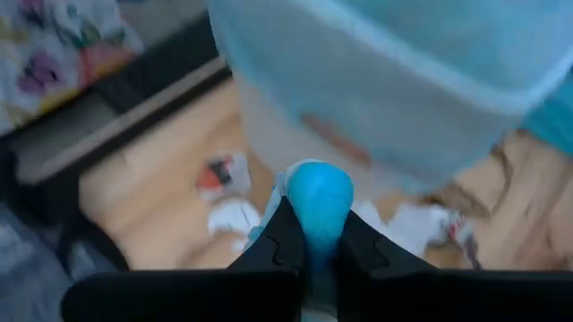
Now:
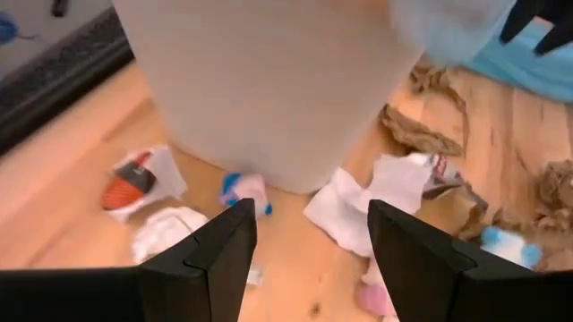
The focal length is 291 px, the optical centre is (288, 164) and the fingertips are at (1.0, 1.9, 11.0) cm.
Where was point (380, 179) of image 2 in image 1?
[398, 221]
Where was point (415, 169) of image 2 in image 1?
[431, 221]
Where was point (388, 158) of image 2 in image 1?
[411, 205]
